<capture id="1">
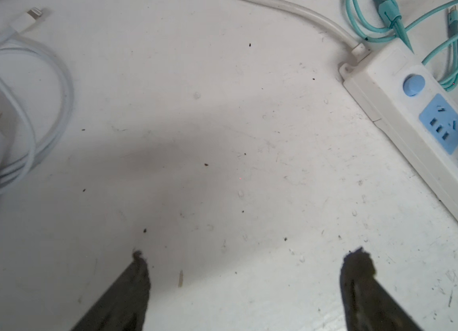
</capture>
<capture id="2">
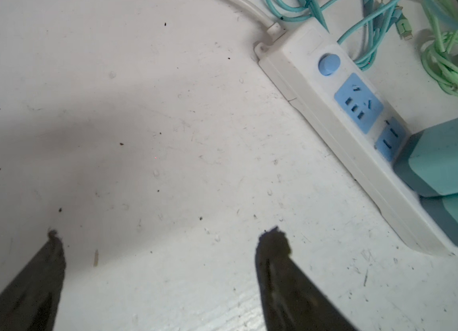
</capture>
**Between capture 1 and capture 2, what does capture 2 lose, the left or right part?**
left

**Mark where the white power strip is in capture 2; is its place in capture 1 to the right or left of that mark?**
right

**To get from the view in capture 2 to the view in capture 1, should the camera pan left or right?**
left

